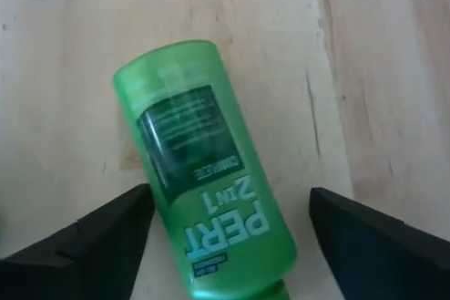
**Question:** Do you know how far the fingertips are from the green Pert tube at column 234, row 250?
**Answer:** 3.0 centimeters

